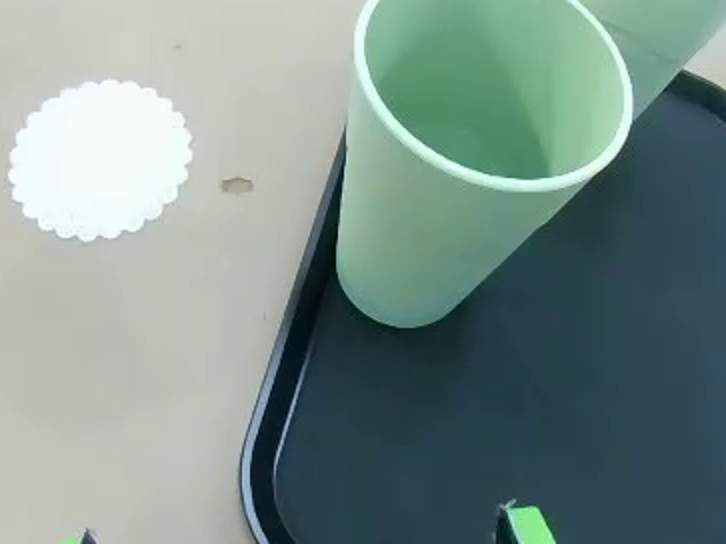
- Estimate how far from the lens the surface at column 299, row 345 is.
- 32.0 centimeters or so.
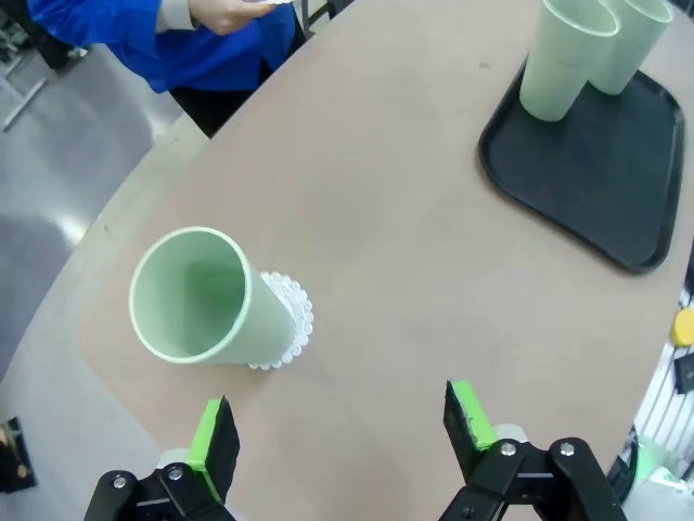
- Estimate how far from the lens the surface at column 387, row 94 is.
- 45.3 centimeters or so.
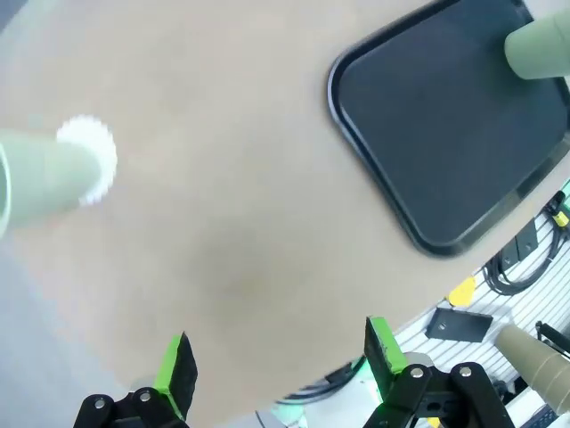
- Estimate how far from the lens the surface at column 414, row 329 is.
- 53.9 centimeters or so.
